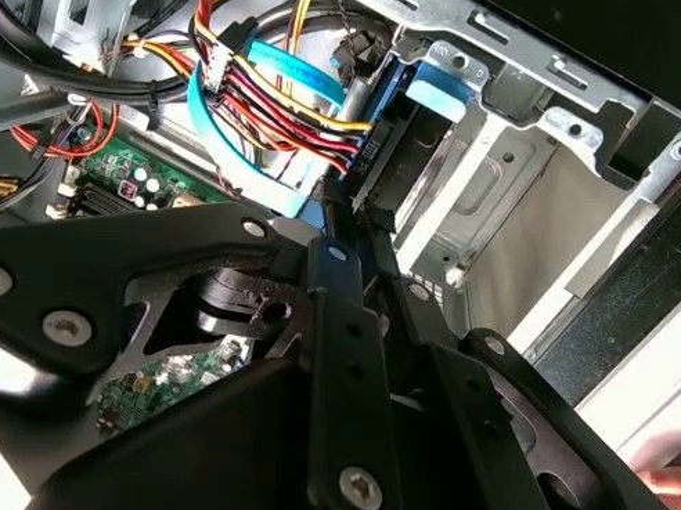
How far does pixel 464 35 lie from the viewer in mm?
136

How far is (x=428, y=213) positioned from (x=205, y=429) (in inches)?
4.59

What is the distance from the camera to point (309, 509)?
0.197 ft

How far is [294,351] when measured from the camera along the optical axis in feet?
0.309

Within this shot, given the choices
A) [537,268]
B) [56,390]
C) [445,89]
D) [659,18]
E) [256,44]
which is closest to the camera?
[56,390]

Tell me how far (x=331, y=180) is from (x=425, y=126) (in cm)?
3.1

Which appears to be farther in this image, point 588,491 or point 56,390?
point 588,491

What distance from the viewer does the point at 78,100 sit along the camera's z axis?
0.926 feet

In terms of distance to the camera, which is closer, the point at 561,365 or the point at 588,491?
the point at 588,491

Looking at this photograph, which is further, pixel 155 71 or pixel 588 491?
pixel 155 71

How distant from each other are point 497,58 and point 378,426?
0.113 meters

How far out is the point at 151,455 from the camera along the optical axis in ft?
0.206

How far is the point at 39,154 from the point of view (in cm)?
29.6

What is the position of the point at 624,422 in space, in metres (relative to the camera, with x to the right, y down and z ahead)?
(0.189, 0.112, 0.370)

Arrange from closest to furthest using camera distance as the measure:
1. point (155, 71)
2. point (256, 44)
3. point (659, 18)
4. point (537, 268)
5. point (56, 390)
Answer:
point (56, 390), point (659, 18), point (256, 44), point (537, 268), point (155, 71)

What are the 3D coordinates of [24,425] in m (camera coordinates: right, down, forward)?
(-0.039, 0.021, 0.065)

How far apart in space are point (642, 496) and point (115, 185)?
1.056 ft

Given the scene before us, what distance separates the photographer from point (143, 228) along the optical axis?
93 mm

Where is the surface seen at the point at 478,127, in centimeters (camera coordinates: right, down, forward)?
(4.0, -3.7, 16.1)

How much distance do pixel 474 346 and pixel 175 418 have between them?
0.233 feet

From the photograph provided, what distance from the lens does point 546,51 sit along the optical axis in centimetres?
13.4

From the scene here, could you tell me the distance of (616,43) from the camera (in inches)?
4.95
